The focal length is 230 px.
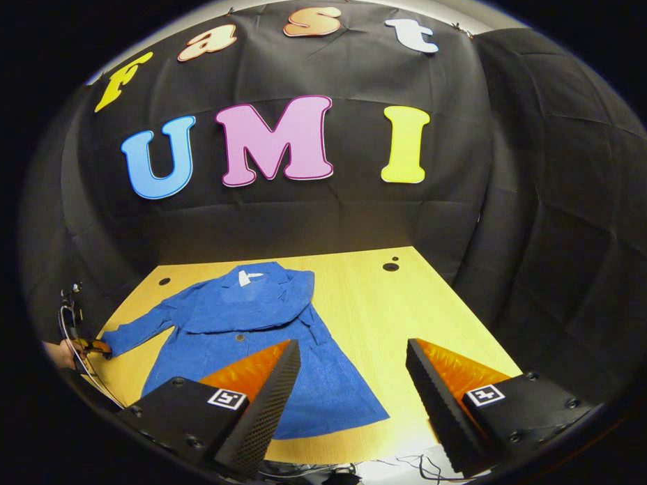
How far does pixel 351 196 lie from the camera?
744mm

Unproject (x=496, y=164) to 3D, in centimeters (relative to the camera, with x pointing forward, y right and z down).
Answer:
(67.4, 71.4, -38.3)

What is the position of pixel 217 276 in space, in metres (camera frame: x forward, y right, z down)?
(0.743, -0.390, 0.138)

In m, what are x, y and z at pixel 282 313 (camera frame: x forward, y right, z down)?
(0.527, -0.104, 0.199)

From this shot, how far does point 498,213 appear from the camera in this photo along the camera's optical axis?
71.1 cm

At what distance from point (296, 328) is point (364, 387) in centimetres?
22.8

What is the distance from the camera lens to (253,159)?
636 millimetres

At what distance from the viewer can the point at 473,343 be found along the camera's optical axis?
362mm

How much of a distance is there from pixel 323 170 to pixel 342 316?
49.6cm

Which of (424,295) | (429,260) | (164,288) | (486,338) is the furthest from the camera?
(429,260)

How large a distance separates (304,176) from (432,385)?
0.695m

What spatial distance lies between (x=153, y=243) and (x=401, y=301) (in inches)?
38.11

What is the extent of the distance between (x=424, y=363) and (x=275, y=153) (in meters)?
0.692

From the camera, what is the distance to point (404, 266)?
733 mm

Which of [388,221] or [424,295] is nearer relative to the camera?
[424,295]

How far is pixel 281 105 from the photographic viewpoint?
0.552m

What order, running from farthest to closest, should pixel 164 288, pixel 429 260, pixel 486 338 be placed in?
1. pixel 429 260
2. pixel 164 288
3. pixel 486 338

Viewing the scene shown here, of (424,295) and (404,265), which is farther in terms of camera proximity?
(404,265)

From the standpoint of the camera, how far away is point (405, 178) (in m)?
0.723

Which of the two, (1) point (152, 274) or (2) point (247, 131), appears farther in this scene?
(1) point (152, 274)

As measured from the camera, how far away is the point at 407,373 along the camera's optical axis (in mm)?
333

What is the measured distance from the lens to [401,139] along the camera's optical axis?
0.645 m

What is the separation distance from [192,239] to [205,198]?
0.204 m
